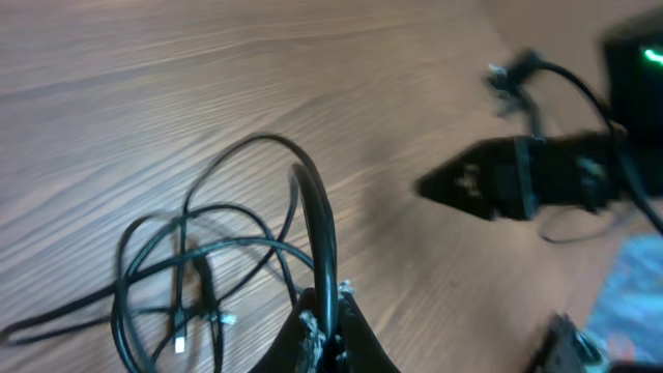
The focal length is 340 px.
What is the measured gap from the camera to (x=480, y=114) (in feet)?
2.14

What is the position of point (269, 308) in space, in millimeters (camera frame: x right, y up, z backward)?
(-64, -123, -341)

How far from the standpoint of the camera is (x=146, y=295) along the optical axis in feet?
0.96

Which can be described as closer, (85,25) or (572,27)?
(85,25)

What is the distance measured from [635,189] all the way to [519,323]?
35.7 centimetres

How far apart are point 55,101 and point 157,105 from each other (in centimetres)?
8.6

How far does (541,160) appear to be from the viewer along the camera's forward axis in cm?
26.3

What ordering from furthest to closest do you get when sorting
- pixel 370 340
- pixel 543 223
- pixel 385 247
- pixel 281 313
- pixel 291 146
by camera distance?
1. pixel 543 223
2. pixel 385 247
3. pixel 291 146
4. pixel 281 313
5. pixel 370 340

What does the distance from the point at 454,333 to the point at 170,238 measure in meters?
0.37

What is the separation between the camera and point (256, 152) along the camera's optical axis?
39.3cm

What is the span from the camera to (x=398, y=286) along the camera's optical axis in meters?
0.43

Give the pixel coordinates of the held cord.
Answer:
[323, 233]

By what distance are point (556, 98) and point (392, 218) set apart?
599mm

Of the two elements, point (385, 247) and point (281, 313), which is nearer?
point (281, 313)

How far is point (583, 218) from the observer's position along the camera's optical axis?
0.71 m

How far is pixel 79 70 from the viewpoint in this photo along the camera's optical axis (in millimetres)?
329

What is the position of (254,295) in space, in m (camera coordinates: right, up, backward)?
(-0.079, -0.109, -0.338)

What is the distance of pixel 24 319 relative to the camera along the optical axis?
0.827 feet
